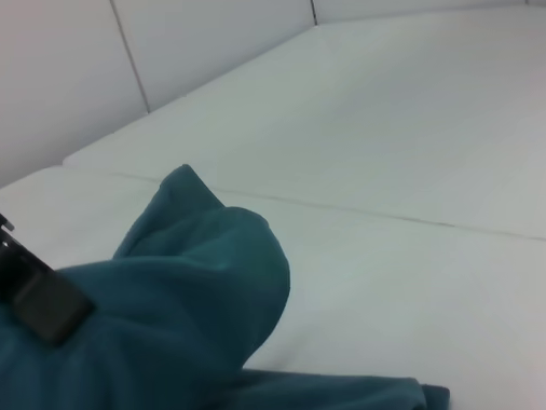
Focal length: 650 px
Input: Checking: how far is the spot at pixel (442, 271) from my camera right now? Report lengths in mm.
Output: 430 millimetres.
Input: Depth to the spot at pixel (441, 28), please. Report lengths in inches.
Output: Roughly 39.5 inches from the viewpoint.
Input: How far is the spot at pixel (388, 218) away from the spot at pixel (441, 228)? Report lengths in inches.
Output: roughly 1.8 inches
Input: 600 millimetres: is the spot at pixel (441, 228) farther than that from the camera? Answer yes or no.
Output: no
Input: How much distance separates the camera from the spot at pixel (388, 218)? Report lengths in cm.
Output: Roughly 51.2 centimetres from the viewpoint.
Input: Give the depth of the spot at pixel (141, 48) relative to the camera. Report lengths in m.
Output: Depth: 1.021 metres.
